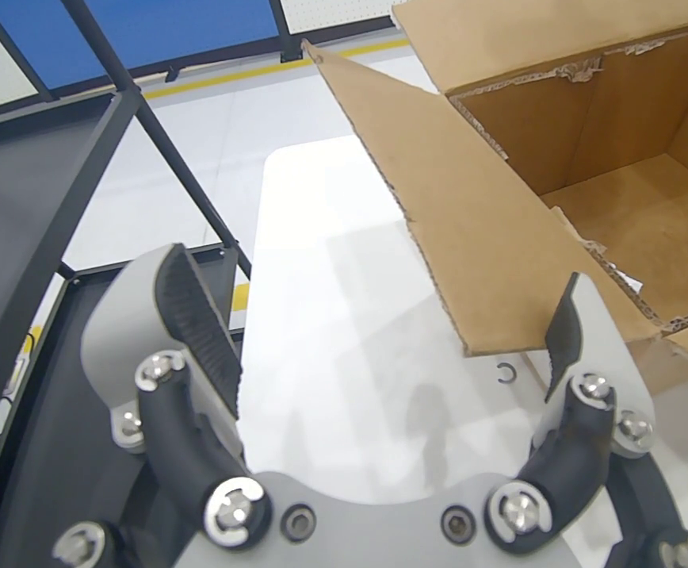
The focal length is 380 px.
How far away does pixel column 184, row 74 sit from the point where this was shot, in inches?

Around 91.1 inches.

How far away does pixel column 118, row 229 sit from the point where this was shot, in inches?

Around 60.0 inches.

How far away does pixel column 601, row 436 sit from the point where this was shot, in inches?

Around 2.8 inches.

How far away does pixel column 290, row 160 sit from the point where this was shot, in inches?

Around 21.2 inches.

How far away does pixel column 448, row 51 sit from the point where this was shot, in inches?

Around 11.9 inches.

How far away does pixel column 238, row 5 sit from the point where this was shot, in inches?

Around 78.0 inches.

